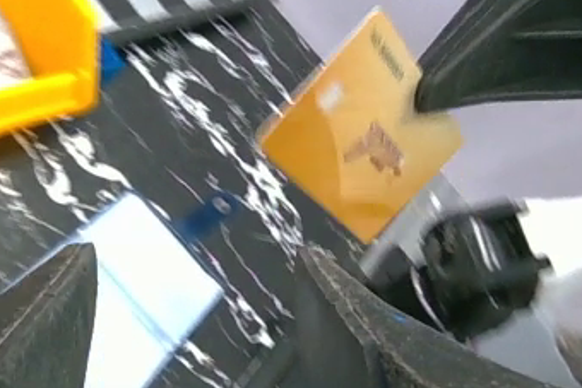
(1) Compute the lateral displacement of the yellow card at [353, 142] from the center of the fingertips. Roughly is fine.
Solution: Right 5 centimeters.
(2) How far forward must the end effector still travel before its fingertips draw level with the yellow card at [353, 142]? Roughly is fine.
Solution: 7 centimeters.
